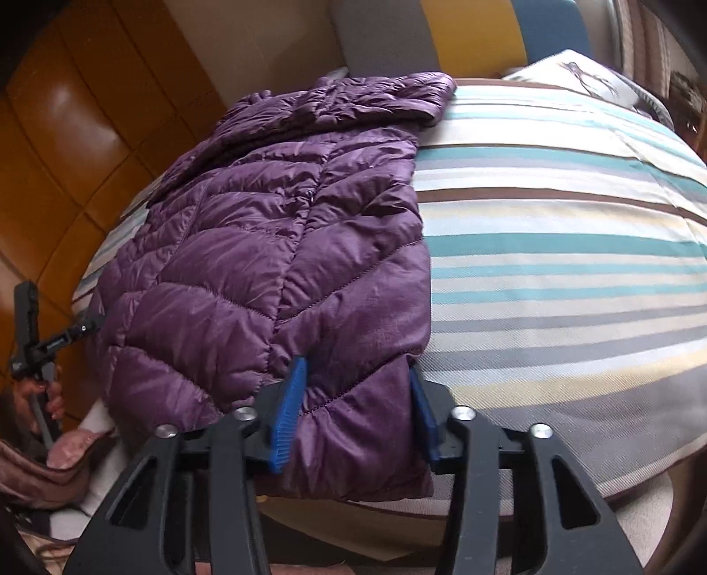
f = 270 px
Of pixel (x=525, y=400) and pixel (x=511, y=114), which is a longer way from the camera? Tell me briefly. Pixel (x=511, y=114) is more distant.
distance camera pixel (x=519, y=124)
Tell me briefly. Its depth is about 22.8 cm.
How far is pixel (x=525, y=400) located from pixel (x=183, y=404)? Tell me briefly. I get 17.5 cm.
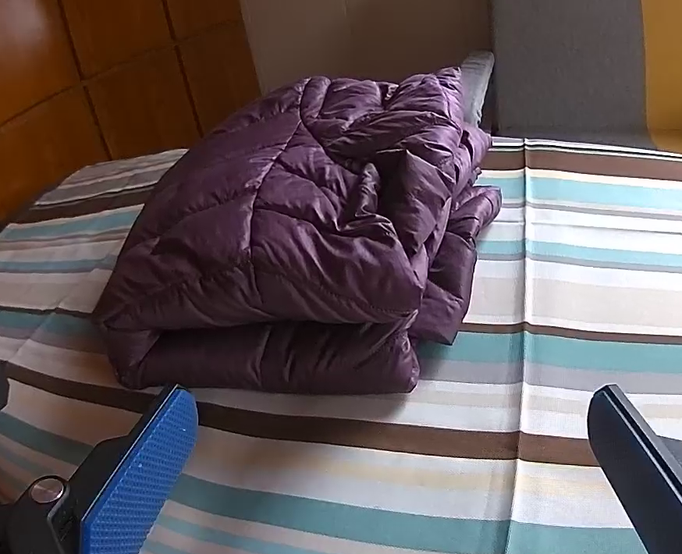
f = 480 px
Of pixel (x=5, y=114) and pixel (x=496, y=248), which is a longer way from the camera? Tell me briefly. Pixel (x=5, y=114) is more distant.
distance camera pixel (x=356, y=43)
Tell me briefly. Its depth is about 148.7 cm.
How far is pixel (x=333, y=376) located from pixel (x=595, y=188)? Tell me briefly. I get 29.5 cm.
